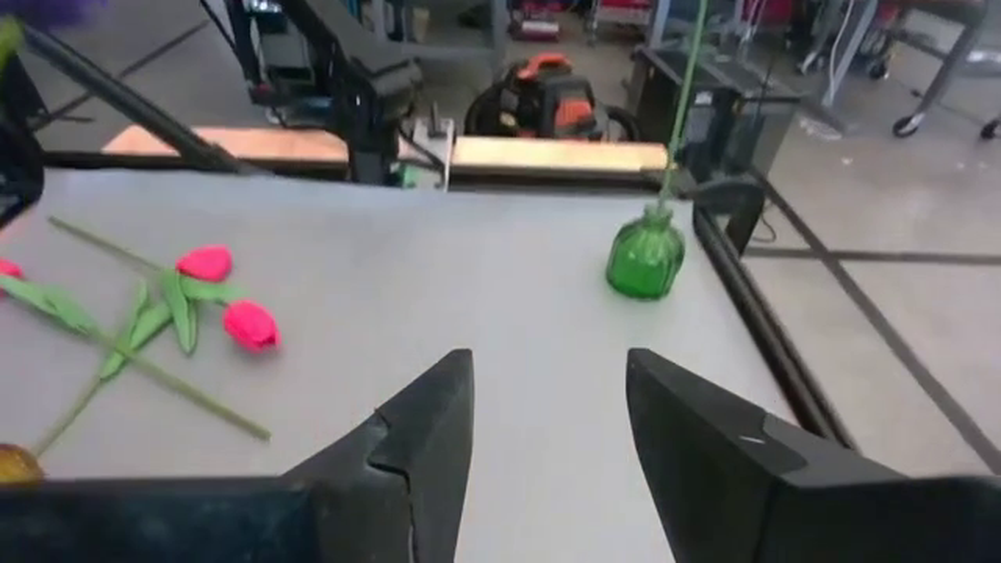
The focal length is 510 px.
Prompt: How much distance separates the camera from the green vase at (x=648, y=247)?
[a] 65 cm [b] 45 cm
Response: b

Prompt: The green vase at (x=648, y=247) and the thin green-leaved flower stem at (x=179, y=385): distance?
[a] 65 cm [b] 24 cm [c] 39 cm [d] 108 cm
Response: c

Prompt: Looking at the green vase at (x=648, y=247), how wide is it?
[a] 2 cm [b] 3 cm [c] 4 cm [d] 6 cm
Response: d

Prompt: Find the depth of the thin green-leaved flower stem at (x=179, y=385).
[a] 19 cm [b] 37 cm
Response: b

